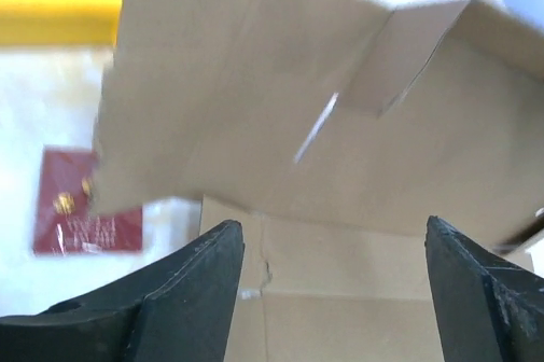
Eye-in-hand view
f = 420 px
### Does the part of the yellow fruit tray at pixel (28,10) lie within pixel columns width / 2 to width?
no

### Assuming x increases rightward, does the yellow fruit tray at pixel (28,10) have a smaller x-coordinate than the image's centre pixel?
yes

